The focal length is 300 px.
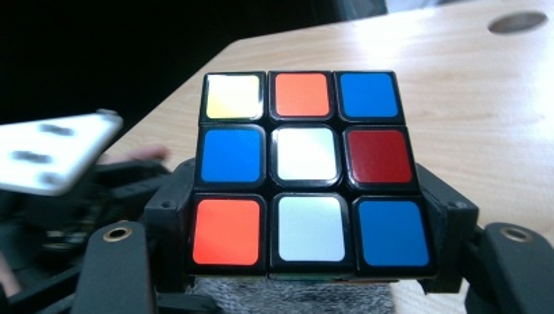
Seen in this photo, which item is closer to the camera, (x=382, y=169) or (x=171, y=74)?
(x=382, y=169)

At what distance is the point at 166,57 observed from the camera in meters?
1.219

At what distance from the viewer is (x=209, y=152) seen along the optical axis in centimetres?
8.4

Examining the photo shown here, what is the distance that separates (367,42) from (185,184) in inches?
16.76

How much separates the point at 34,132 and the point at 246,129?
117mm

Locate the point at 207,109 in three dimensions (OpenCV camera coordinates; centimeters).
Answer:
(-2.2, -1.5, 9.2)

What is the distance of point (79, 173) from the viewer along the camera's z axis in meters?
0.134

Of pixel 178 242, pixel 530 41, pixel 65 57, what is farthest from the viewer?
pixel 65 57

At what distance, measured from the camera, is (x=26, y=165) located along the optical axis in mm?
122

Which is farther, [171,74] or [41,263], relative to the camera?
[171,74]

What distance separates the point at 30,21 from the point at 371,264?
120.8 cm

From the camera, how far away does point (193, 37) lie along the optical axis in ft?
4.247

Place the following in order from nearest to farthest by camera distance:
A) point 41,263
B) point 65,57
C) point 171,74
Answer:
point 41,263
point 65,57
point 171,74

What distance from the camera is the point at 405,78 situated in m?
0.336

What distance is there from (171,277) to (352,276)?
4.4 centimetres

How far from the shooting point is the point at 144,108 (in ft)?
3.879

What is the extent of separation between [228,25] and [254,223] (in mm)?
1503

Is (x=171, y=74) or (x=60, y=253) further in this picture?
(x=171, y=74)

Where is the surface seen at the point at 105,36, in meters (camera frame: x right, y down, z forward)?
(-0.615, -0.433, 1.040)

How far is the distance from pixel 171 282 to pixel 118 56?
122.5 centimetres

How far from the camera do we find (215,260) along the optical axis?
7.2cm

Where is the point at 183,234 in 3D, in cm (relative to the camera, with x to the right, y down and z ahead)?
(-2.3, 1.9, 7.2)

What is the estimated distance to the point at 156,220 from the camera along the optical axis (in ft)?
0.227
